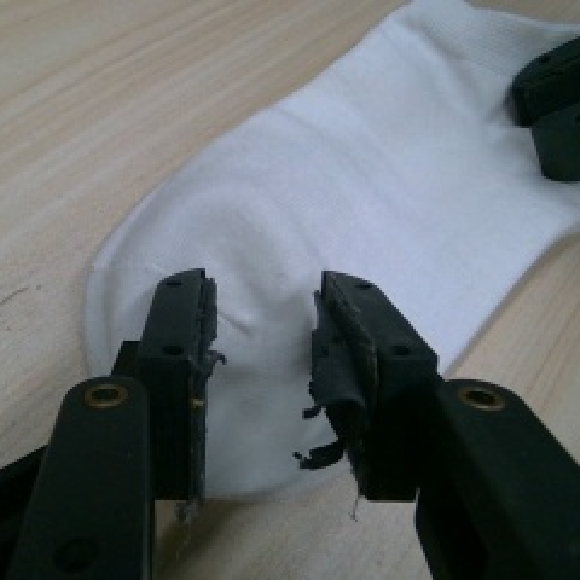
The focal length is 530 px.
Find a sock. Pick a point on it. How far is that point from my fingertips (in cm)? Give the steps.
Where the fingertips would meet: pixel (266, 299), depth: about 11.2 cm
Sock: pixel (375, 182), depth: about 14.1 cm
Ahead = object depth - fingertip depth = 14.1 - 11.2 = 2.9 cm
Right of the fingertips: about 3.2 cm
Down from the fingertips: about -3.1 cm
Straight-line distance = sqrt(ahead^2 + right^2 + down^2) = sqrt(2.9^2 + 3.2^2 + (-3.1)^2) = 5.3 cm
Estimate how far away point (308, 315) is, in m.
0.103
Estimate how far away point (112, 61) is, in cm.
15.1
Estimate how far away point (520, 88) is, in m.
0.163
